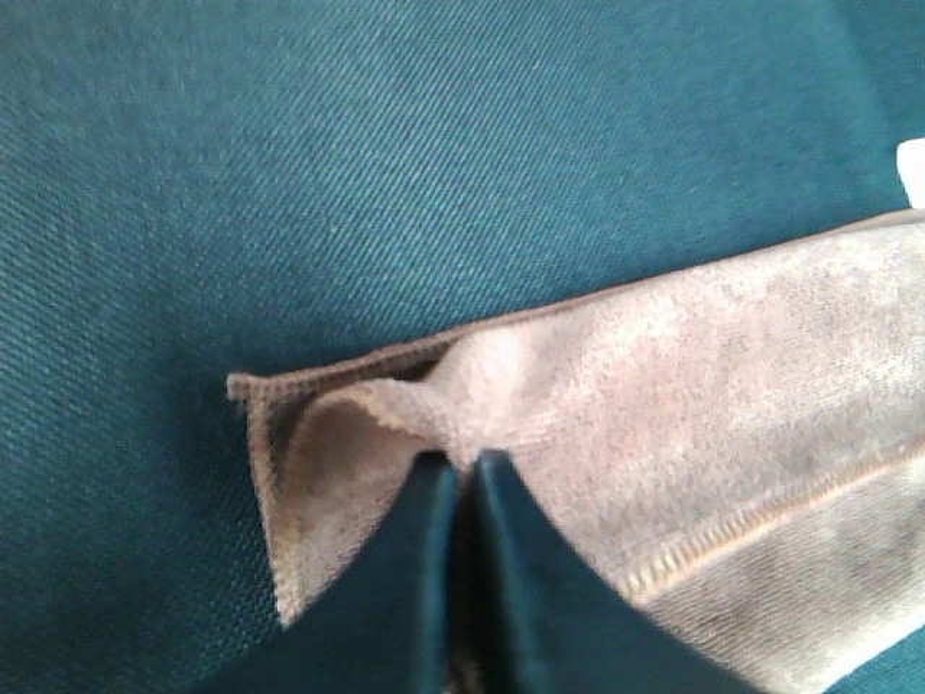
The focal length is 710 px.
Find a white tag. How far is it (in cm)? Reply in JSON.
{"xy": [914, 171], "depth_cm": 27.3}
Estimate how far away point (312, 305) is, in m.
0.184
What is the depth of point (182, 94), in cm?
18.5
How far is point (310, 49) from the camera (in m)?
0.201
